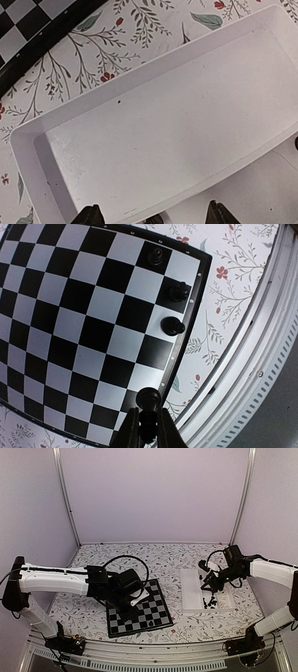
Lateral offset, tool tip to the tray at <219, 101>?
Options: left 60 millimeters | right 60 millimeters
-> right 60 millimeters
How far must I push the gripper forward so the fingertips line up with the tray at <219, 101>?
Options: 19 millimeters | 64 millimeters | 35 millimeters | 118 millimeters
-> 118 millimeters
